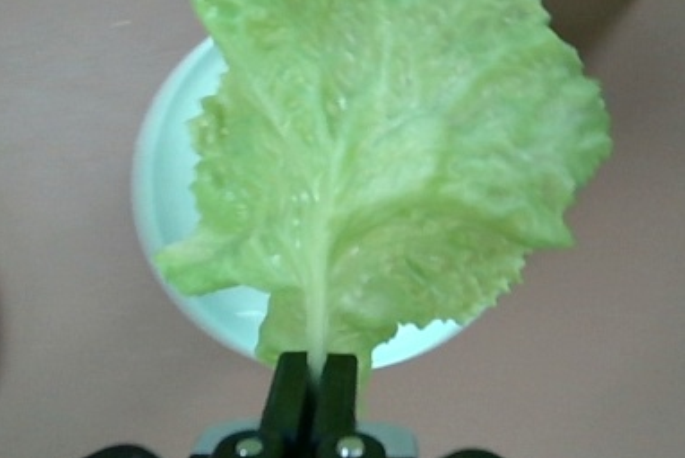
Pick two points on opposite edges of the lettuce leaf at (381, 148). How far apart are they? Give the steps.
True size ~ 10.3 cm
Endpoints: (192, 125), (593, 174)
Apparent size = sqrt((593 - 192)**2 + (174 - 125)**2) = 404 px
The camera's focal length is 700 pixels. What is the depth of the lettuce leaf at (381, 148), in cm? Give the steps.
Distance = focal length * true size / apparent size = 700 * 10.3 / 404 = 17.8 cm
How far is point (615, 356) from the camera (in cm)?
40.3
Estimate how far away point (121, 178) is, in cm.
38.0
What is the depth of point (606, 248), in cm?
39.0
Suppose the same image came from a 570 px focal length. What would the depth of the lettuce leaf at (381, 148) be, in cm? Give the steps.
Distance = focal length * true size / apparent size = 570 * 10.3 / 404 = 14.5 cm
